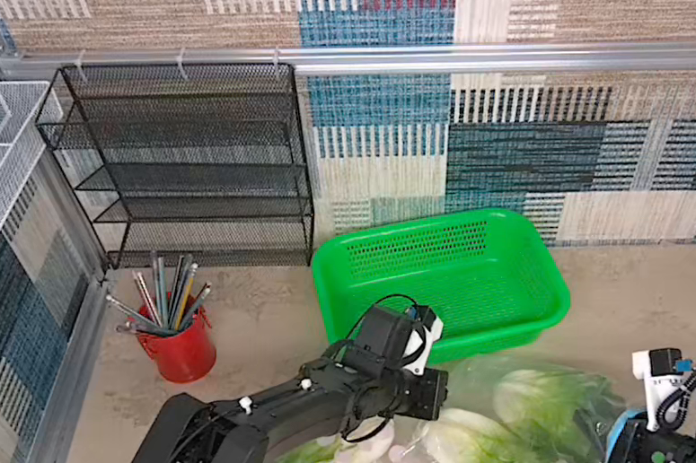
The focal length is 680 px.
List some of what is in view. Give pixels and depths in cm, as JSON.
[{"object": "green plastic basket", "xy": [483, 277], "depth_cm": 119.0}, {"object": "red pencil cup", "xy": [186, 355], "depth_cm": 106.0}, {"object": "coloured pencils bundle", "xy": [180, 306], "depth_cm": 102.4}]
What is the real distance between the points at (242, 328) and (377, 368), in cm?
43.4
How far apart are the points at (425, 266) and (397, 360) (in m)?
0.41
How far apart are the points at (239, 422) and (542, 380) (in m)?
0.46
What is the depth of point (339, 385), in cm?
70.8
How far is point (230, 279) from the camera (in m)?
1.20
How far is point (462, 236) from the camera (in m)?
1.17
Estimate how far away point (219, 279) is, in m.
1.20
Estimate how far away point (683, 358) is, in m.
0.77
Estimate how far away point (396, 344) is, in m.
0.80
